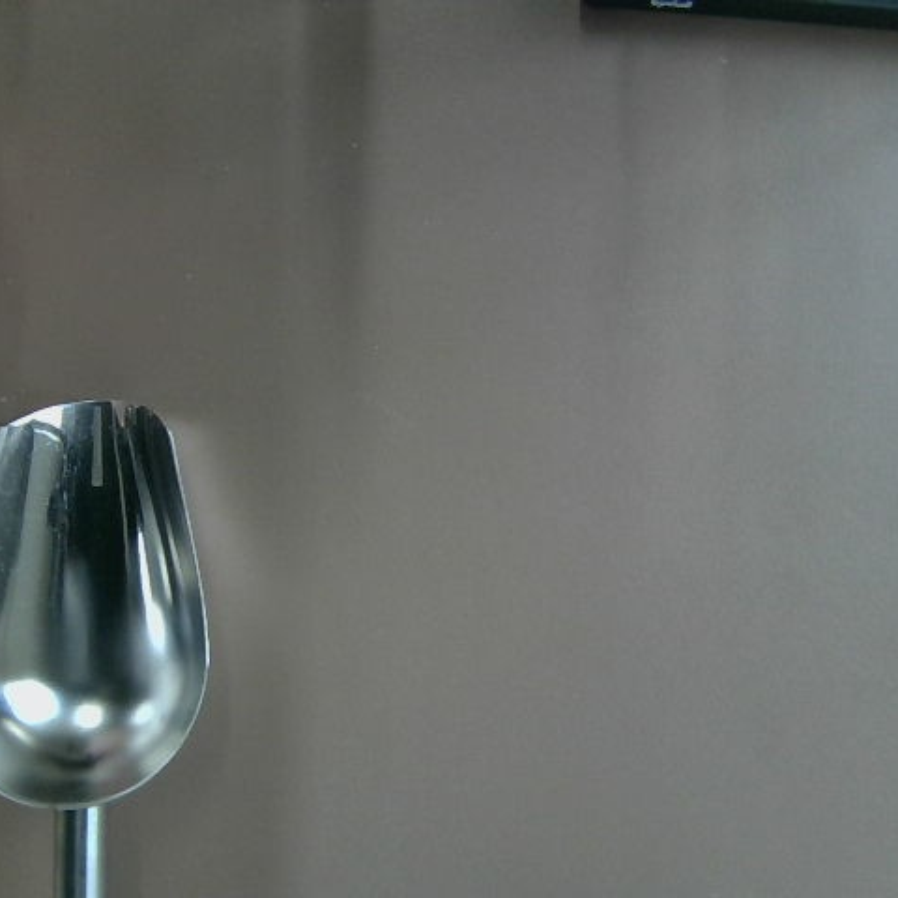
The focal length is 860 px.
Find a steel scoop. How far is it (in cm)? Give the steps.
Pixel: (72, 620)
Opposite edges: (47, 807), (123, 404)
Apparent size = √((123 − 47)² + (807 − 404)²) = 410 px
Actual size ≈ 14.9 cm
Depth = focal length × actual size ÷ apparent size = 860 × 14.9 ÷ 410 = 31.3 cm
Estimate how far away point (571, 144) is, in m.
0.343
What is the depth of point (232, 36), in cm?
34.2
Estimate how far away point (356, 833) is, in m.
0.351
